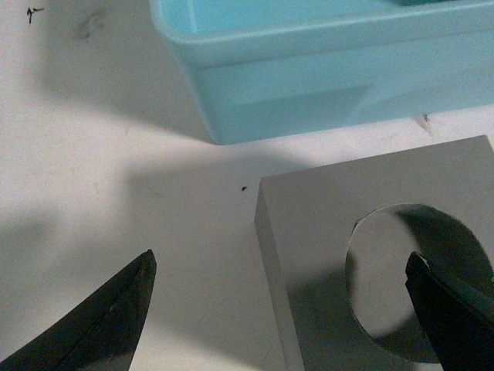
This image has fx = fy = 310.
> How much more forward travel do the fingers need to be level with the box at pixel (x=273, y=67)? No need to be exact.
5cm
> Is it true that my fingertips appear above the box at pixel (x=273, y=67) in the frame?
no
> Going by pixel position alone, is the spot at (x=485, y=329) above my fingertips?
no
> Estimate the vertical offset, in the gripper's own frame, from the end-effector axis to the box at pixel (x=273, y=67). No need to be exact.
5cm up
